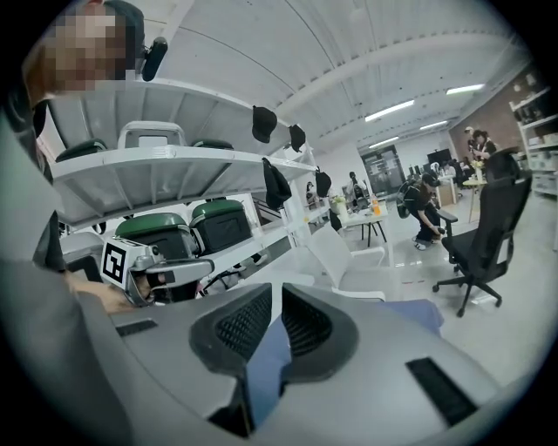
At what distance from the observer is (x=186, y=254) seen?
1.421ft

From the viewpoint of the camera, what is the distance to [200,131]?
30.06 inches

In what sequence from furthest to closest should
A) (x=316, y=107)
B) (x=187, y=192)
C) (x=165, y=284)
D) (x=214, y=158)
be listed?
(x=316, y=107), (x=187, y=192), (x=214, y=158), (x=165, y=284)

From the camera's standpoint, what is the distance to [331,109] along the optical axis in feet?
7.340

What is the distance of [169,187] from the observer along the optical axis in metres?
0.604

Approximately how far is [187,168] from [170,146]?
7.14 inches

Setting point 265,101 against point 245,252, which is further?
point 265,101

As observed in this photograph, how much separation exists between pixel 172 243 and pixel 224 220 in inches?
10.32

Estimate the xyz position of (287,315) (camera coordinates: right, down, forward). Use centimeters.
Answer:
(0.6, 7.8, 9.3)

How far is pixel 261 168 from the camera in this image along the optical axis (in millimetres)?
837

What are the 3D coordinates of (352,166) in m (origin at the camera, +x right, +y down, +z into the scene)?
(2.584, -1.883, 4.150)

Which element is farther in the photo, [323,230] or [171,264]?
[323,230]

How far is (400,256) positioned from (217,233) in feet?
7.436

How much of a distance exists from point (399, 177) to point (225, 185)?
5.746 m

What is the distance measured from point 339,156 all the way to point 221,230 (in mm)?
5001

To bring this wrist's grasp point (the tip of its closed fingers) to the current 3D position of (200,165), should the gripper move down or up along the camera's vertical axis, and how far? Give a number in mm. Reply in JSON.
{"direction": "up", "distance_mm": 309}

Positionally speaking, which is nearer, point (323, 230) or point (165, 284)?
point (165, 284)

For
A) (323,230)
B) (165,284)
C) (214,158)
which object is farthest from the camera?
(323,230)

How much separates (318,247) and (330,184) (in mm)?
712

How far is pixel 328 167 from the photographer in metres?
4.534

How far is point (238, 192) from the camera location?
4.038 ft

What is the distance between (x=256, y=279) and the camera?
1.058 meters

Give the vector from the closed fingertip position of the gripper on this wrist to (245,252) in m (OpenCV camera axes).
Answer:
(-0.129, 0.076, 0.395)

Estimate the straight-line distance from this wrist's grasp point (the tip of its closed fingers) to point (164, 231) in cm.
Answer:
49.9

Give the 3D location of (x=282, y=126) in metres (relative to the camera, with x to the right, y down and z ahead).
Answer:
(0.019, -0.839, 1.042)

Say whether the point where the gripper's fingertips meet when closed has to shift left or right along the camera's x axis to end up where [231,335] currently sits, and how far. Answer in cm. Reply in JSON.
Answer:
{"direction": "left", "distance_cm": 2.2}

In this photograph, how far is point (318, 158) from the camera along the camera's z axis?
181.36 inches
